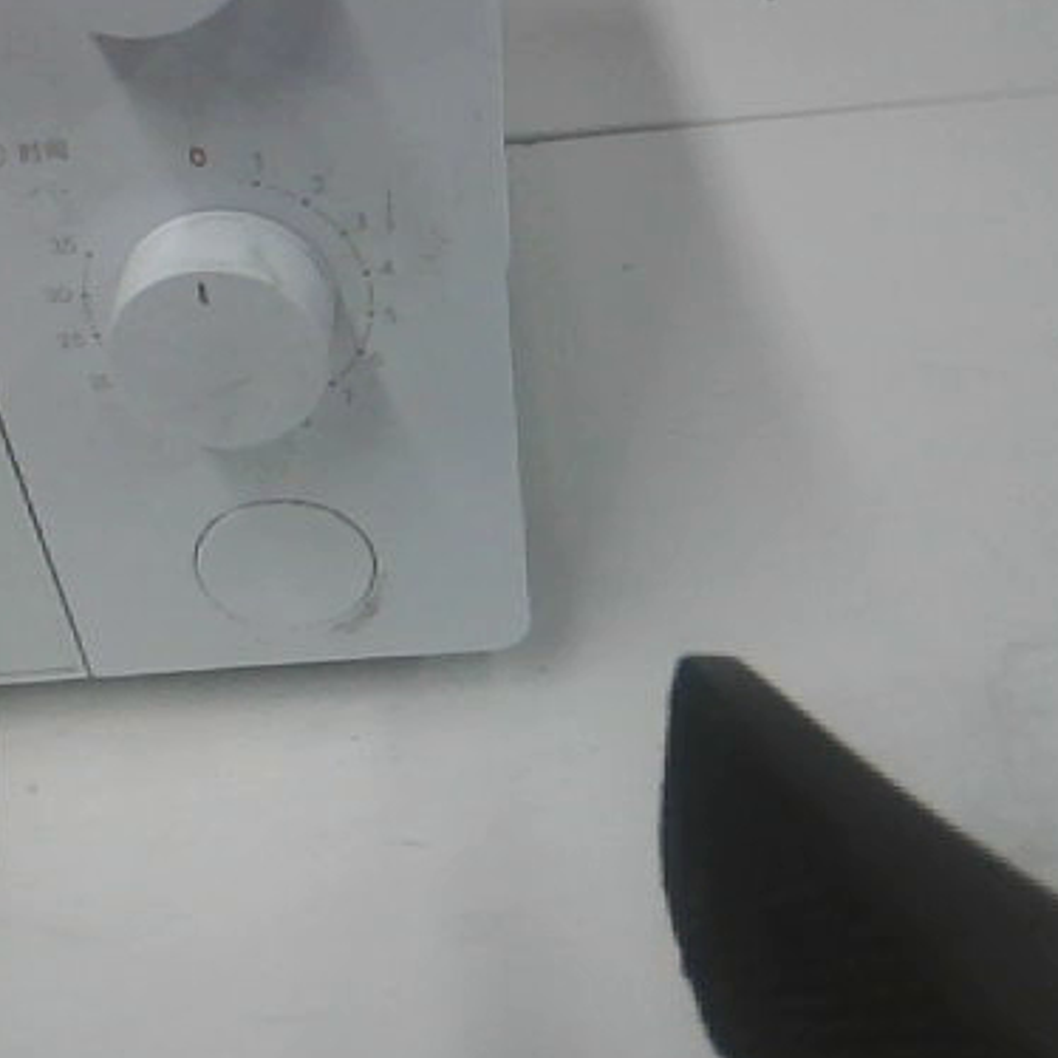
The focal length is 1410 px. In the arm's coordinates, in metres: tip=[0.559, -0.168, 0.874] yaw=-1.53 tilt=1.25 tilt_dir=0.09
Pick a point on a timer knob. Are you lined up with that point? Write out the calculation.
Timer knob: at (222, 321)
Spot straight below the gripper: below the image
Error right in the image ~ -0.020 m
Error up in the image ~ 0.103 m
Image right, in the arm's axes = (cos(yaw), sin(yaw)) = (cos(-1.53), sin(-1.53)) = (0.041, -0.999)
Image up, in the arm's axes = (-sin(yaw), cos(yaw)) = (0.999, 0.041)
Move = error right * image right + error up * image up = -0.020 * (0.041, -0.999) + 0.103 * (0.999, 0.041) = (0.102, 0.024) m
Goal = tip + move = (0.559, -0.168) + (0.102, 0.024) = (0.661, -0.144) m
Length of the move = sqrt(0.102**2 + 0.024**2) = 0.105 m
Lined up (within 0.02 m)? 0.105 >= 0.02, so no
